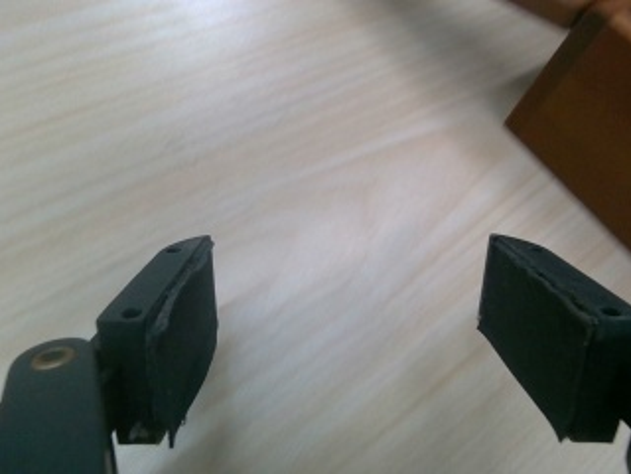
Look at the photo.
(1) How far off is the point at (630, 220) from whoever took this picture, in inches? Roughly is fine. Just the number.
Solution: 6
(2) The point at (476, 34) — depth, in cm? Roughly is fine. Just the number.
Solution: 19
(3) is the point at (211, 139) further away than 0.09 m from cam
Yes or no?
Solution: yes
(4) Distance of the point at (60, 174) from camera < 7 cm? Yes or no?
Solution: no
